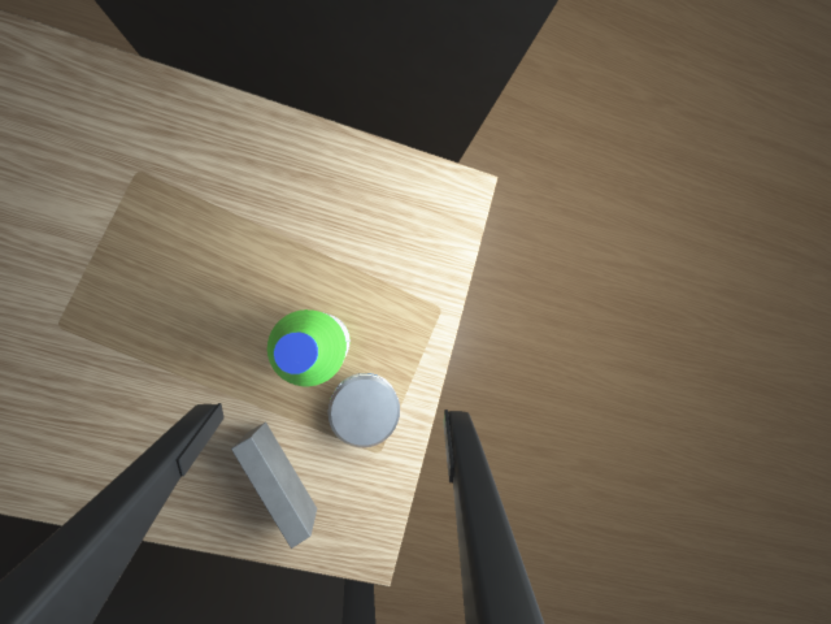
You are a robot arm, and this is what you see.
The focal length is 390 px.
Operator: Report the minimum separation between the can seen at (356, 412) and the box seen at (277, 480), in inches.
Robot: 2.7 inches
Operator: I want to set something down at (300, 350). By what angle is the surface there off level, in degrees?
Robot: 0 degrees
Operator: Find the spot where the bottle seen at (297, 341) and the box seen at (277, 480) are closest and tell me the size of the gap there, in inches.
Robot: 3.3 inches
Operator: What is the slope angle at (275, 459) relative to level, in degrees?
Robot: 90 degrees
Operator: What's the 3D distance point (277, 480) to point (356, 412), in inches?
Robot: 4.2 inches
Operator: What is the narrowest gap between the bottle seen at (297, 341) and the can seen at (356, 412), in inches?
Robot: 0.8 inches
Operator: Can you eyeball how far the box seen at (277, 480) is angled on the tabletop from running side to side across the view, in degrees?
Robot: 60 degrees
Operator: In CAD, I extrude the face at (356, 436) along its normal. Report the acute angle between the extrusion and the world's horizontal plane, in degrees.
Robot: 89 degrees
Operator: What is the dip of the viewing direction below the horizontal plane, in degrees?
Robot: 82 degrees
